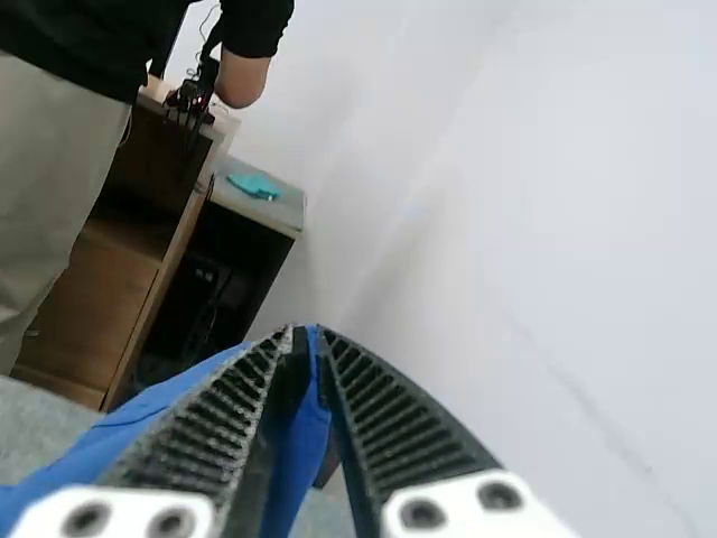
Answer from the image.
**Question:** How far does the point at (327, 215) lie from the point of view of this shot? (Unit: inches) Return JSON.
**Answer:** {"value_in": 63.5}

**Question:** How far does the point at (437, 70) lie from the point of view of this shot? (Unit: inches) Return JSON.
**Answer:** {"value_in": 57.5}

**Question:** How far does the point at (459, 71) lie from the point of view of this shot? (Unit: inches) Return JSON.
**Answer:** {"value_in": 57.2}

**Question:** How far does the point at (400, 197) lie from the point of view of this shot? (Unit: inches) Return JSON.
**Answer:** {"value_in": 61.6}

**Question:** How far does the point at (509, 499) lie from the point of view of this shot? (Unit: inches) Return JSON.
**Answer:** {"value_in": 3.1}

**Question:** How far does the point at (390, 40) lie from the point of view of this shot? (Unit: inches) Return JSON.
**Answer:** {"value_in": 57.6}

